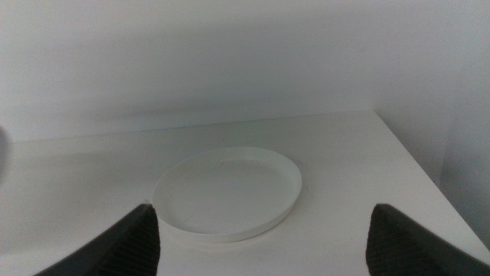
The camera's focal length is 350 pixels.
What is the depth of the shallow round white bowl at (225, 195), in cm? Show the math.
True span: about 18.0 cm
Edge pixels: (152, 194), (298, 194)
Apparent span = 298 - 152 = 146 px
Depth = focal length * true span / apparent span = 350 * 18.0 / 146 = 43.2 cm
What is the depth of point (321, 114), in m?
0.646
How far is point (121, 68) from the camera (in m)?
0.607
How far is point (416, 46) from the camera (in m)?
0.584
